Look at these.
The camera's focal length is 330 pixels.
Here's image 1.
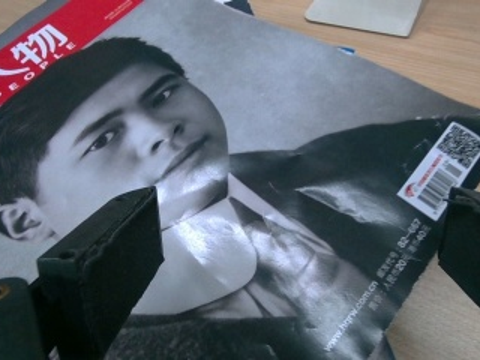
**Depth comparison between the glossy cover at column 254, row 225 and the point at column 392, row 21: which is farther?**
point at column 392, row 21

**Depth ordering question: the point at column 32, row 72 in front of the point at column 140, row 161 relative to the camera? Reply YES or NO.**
NO

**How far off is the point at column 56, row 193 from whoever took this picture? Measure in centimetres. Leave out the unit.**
14.4

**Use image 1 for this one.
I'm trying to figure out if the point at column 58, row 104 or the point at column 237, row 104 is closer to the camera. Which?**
point at column 237, row 104

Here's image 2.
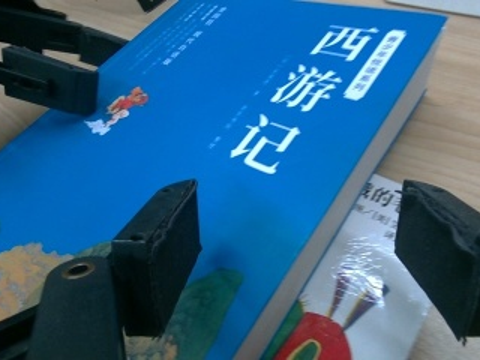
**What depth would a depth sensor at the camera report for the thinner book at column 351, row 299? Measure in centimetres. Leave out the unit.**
12.0

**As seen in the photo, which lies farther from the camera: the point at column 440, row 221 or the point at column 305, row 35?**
point at column 305, row 35

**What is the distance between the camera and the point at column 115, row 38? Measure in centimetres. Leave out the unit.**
22.6

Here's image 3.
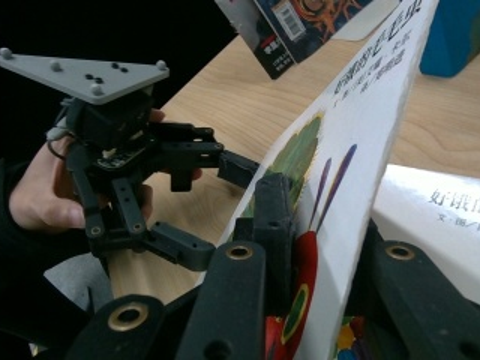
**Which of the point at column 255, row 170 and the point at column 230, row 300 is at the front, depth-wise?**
point at column 230, row 300

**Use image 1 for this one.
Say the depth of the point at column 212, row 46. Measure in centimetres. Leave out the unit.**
16.8

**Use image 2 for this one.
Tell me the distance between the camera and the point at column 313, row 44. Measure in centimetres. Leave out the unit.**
15.0

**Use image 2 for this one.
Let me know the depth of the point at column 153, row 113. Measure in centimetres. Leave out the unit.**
16.0

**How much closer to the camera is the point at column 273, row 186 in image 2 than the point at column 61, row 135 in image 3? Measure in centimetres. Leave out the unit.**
12.9

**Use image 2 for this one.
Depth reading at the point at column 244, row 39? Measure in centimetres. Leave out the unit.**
17.2

